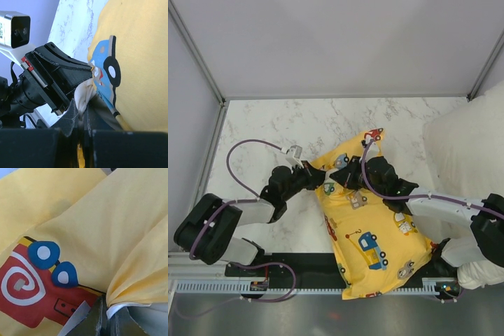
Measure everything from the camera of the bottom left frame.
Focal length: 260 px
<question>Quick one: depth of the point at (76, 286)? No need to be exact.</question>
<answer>15 cm</answer>
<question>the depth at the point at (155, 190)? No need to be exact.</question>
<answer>14 cm</answer>
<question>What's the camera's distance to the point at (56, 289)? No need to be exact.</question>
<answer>16 cm</answer>
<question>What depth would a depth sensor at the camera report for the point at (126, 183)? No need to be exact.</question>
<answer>14 cm</answer>
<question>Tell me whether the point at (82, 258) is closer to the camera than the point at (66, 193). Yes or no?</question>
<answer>yes</answer>
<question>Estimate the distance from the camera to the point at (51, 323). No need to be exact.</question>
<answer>16 cm</answer>
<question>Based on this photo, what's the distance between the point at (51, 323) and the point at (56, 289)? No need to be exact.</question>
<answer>2 cm</answer>
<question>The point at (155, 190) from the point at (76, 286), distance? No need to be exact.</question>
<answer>7 cm</answer>
